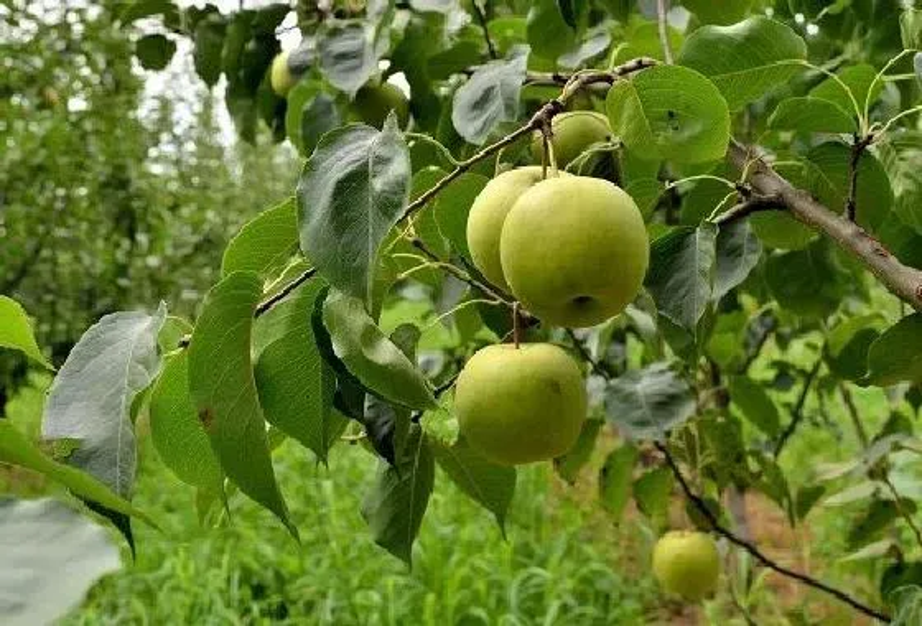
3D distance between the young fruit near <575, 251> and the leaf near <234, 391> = 14.3 centimetres.
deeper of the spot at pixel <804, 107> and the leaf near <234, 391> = The spot at pixel <804, 107>.
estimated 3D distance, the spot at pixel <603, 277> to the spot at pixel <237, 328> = 14.4 centimetres.
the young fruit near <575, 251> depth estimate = 67.0 centimetres.
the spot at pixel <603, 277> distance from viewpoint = 67.8 centimetres.
